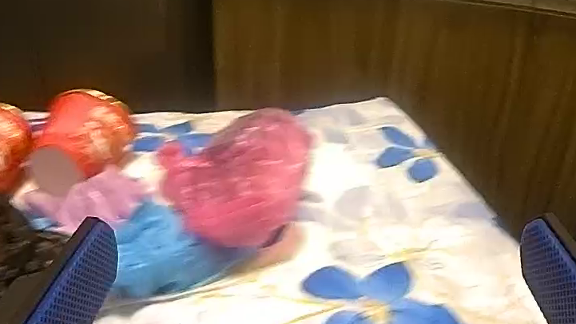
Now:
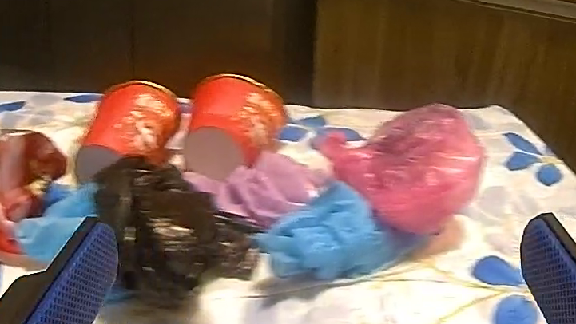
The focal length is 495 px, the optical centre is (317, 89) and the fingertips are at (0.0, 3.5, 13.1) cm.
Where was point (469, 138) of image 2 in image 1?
[298, 143]
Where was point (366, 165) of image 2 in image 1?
[187, 177]
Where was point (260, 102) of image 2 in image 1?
[104, 116]
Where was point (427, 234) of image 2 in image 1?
[253, 246]
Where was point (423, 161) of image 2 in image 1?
[243, 171]
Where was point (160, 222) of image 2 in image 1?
out of view
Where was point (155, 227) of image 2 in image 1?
out of view
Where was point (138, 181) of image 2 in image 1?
out of view
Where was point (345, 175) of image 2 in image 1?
[169, 188]
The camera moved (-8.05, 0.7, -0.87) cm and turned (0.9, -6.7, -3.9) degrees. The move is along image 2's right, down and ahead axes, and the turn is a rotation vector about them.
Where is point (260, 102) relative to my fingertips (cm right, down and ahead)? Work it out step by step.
Same point in image 1: (104, 116)
Lens distortion: too large to triangulate
Estimated depth ≈ 39.3 cm
Right of the camera = (x - centre x) × depth / focal length = (260 - 317) × 39.3 / 495 = -4.5 cm
Down from the camera = (y - centre y) × depth / focal length = (102 - 89) × 39.3 / 495 = 1.0 cm
From the fingertips = (right, down, depth) - fingertips = (-4.5, 1.0, 39.3) - (0.0, 3.5, 13.1) = (-4.5, -2.5, 26.2) cm
Between the fingers? no
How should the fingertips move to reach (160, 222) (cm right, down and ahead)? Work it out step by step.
Same point in image 1: out of view, so can't triangulate
Estimated depth ≈ 20.8 cm
Right of the camera ≈ -7.0 cm
Down from the camera ≈ 6.0 cm
From the fingertips = (right, down, depth) - fingertips = (-7.0, 6.0, 20.8) - (0.0, 3.5, 13.1) = (-7.0, 2.5, 7.7) cm
Between the fingers? no
